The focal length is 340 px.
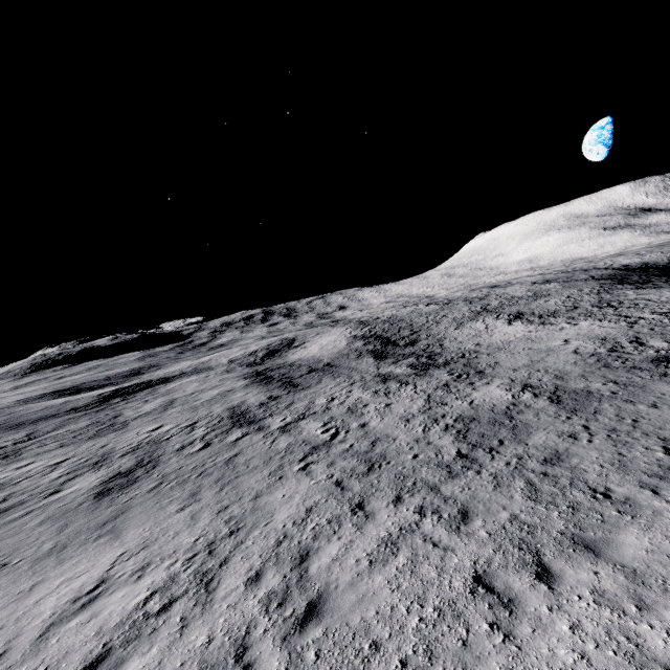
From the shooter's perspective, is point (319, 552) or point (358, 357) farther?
point (358, 357)

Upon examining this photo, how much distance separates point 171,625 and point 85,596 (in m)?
3.34

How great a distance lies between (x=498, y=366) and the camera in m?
24.1

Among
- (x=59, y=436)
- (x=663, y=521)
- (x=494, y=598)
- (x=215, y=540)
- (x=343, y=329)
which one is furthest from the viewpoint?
(x=343, y=329)

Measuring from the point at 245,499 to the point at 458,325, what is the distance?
43082 millimetres

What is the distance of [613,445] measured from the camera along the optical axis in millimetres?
10062

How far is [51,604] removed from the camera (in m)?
8.16

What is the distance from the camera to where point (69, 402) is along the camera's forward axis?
4316cm

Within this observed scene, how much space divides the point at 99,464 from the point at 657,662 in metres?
23.6

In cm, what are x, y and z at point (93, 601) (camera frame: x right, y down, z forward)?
(-570, 629, 791)

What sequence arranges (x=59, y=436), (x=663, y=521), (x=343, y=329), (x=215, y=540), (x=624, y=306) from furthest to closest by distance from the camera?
(x=343, y=329), (x=624, y=306), (x=59, y=436), (x=215, y=540), (x=663, y=521)

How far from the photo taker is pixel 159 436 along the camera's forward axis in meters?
22.8

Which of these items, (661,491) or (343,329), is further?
(343,329)

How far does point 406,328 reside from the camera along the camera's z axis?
52.6 meters

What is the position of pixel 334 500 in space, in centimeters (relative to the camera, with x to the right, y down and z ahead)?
(-2, 502, 1013)

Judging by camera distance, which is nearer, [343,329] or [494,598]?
[494,598]

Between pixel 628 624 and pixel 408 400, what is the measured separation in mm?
15219

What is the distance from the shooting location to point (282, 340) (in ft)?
225

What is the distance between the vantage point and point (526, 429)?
41.5 feet

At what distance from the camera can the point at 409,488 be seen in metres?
9.96

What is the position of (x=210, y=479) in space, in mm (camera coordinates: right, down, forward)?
(-5205, 6083, 14055)

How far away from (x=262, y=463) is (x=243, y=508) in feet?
12.4

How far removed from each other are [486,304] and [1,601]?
207ft
